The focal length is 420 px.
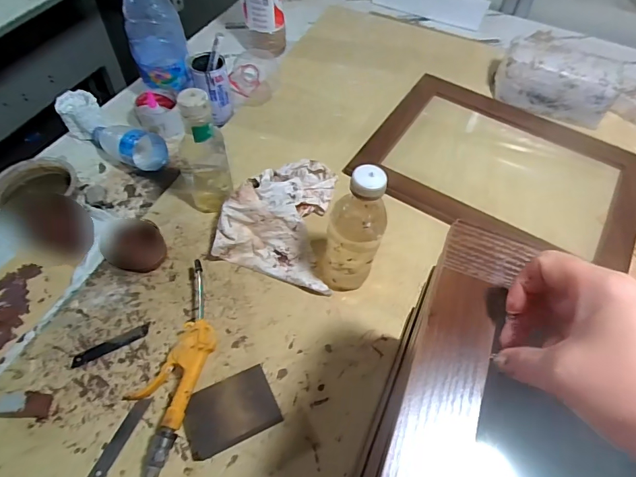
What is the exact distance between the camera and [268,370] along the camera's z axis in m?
0.546

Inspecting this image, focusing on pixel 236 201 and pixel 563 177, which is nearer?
pixel 236 201

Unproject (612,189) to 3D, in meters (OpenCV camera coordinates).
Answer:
(0.521, -0.087, 0.744)

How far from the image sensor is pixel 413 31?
1.087 m

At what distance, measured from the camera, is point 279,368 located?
552 millimetres

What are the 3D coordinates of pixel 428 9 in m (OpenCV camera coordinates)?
(0.293, -0.604, 1.117)

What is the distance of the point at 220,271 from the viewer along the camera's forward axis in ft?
2.067

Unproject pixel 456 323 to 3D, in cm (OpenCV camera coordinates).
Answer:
(9.3, 5.7, 28.2)

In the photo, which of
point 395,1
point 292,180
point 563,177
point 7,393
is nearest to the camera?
point 7,393

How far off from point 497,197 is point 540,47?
0.352 m

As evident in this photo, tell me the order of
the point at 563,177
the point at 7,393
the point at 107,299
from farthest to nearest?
the point at 563,177
the point at 107,299
the point at 7,393

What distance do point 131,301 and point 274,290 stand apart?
19.8 cm

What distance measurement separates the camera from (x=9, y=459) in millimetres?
479

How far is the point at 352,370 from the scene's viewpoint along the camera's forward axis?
1.810 ft

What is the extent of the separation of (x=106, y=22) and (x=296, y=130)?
1.333 m

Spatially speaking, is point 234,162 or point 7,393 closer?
point 7,393

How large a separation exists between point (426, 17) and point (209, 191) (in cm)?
80.9

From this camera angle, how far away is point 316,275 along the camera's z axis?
62.9cm

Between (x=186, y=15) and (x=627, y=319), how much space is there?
1724 millimetres

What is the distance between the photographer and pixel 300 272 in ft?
2.054

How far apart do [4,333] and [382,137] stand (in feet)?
2.215

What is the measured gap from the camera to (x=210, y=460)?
1.597 feet

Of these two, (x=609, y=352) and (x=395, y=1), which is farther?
(x=395, y=1)
